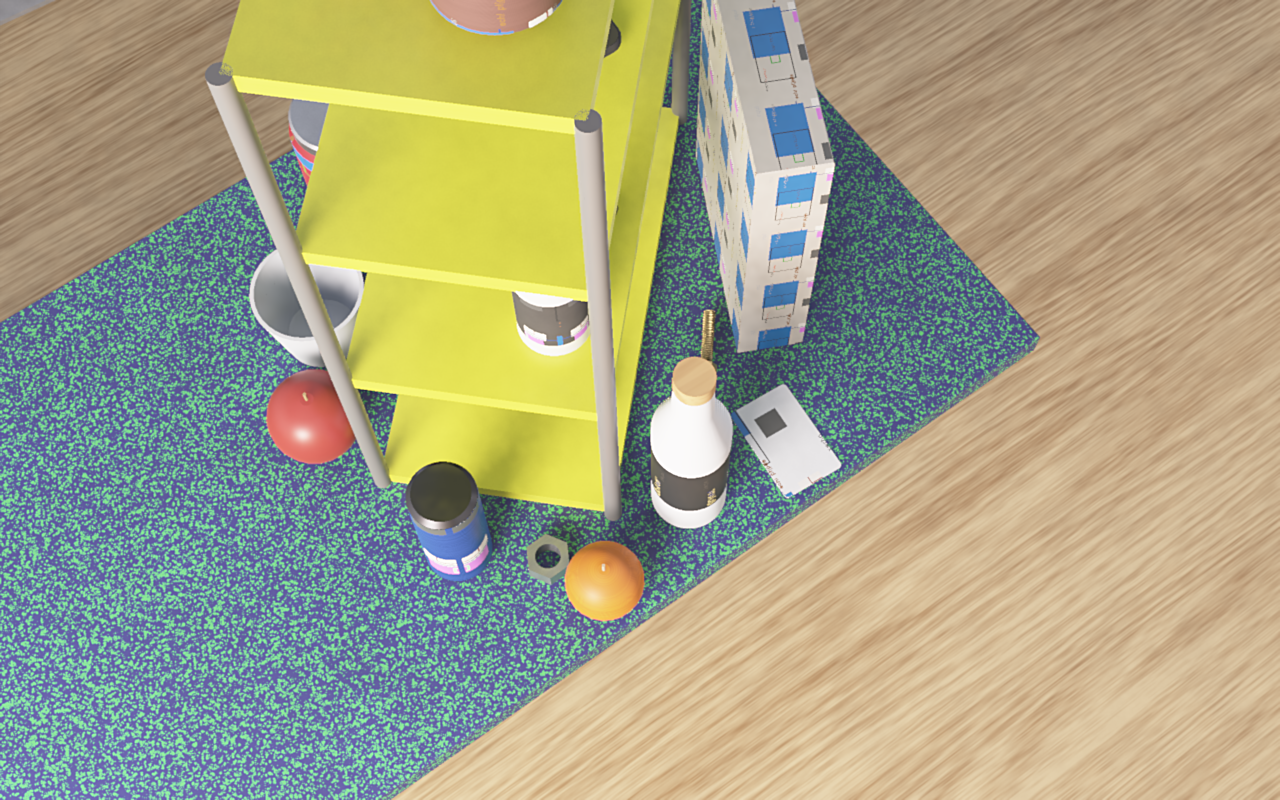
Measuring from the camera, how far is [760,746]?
2038 mm

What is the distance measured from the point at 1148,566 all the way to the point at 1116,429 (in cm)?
18.1

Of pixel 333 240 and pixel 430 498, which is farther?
pixel 430 498

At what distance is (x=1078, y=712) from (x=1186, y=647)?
157 mm

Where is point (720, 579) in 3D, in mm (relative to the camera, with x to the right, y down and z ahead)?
(97, 217, 2119)

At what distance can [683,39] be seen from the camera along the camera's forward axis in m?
1.43

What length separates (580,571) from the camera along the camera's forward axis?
4.372 ft

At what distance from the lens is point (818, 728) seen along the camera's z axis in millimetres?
2046

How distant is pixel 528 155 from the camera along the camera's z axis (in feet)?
3.55

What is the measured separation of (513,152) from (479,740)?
111.2cm

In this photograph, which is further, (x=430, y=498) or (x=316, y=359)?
(x=316, y=359)

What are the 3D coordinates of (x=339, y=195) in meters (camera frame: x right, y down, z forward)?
(-0.184, -0.125, 1.073)

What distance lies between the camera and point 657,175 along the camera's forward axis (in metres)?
1.51

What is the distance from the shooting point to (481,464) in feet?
4.62

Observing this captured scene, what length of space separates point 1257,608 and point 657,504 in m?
1.03

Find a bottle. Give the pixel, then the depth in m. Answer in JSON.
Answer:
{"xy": [690, 448], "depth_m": 1.260}

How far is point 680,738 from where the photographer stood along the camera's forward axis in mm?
2043

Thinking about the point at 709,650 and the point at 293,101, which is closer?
the point at 293,101

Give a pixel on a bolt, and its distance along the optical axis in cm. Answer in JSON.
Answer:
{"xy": [708, 337], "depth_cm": 145.4}
